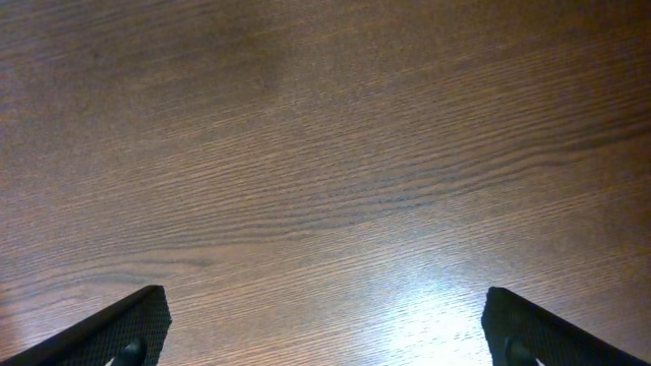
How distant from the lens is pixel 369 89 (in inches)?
9.32

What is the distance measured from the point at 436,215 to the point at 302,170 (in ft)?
0.341

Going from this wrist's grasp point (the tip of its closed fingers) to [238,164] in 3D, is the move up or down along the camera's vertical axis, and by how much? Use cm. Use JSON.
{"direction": "up", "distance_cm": 4.7}

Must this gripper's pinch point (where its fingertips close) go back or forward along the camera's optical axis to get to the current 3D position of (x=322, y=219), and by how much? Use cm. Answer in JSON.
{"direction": "forward", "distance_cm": 14.6}

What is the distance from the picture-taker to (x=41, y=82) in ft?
0.759

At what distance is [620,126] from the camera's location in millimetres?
242

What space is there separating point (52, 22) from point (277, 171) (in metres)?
0.188

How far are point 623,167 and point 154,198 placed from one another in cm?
34.7

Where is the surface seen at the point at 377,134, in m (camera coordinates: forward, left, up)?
(0.239, -0.040, 0.034)

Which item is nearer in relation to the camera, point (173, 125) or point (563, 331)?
point (563, 331)

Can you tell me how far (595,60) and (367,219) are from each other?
20.3 cm

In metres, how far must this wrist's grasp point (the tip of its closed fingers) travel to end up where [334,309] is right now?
0.162

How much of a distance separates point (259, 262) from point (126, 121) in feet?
0.457

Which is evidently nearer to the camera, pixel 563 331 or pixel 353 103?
pixel 563 331

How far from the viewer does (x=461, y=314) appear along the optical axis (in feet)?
0.812

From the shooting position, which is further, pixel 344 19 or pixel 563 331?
pixel 344 19

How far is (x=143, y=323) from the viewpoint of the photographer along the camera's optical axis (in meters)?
0.083

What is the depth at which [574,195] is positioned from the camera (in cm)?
24.4

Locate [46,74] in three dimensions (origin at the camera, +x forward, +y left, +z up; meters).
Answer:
(0.231, 0.195, 0.076)

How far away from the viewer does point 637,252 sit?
0.813ft

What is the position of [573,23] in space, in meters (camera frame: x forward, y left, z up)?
(0.237, -0.182, 0.115)

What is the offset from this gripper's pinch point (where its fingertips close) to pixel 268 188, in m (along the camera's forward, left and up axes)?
(0.144, 0.039, 0.030)

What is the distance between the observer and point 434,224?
0.798 ft

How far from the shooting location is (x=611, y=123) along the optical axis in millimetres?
242

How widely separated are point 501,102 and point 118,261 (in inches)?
11.96
